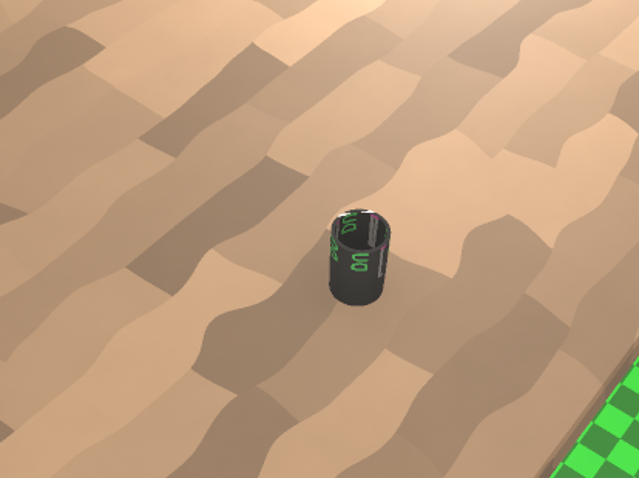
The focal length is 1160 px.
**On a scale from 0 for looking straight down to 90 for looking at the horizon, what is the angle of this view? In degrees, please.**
Approximately 42°

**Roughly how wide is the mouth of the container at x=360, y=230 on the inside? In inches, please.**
Approximately 1.2 inches

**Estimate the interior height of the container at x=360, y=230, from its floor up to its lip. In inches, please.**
Approximately 1.7 inches

